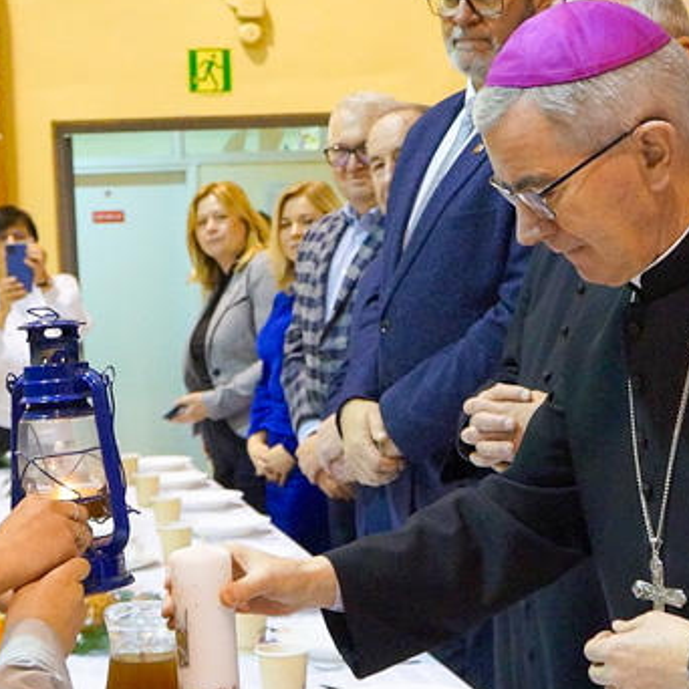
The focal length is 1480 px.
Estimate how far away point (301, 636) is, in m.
2.551
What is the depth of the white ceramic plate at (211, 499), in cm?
433.4
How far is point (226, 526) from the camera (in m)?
3.793
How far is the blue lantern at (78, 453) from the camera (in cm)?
174.2
